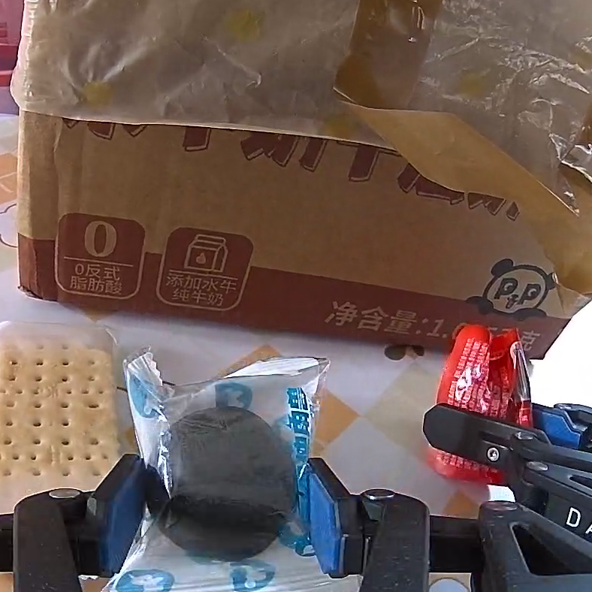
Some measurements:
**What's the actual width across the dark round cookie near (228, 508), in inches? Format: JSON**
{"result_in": 1.3}

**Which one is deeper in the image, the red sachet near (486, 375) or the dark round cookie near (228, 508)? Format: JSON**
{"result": "red sachet"}

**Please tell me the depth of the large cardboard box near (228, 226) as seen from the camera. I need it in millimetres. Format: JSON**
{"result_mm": 221}

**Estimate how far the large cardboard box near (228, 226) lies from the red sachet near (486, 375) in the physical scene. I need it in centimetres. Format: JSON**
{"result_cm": 12.1}

